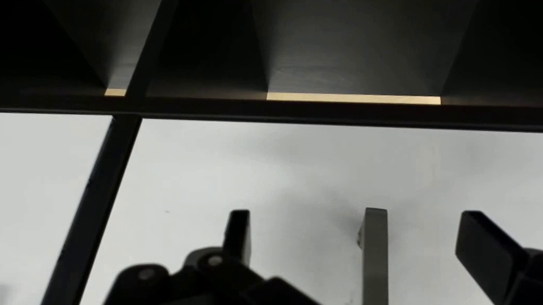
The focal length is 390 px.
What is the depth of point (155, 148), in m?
0.270
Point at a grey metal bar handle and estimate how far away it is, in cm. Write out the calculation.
Position in the image: (376, 257)
Edges: (362, 259), (388, 259)
Span in pixels = 388 − 362 = 26 px
Actual span ≈ 1.3 cm
Depth = focal length × actual span / span in pixels = 390 × 1.3 / 26 = 19.5 cm
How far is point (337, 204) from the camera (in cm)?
23.7
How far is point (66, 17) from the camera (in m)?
0.672
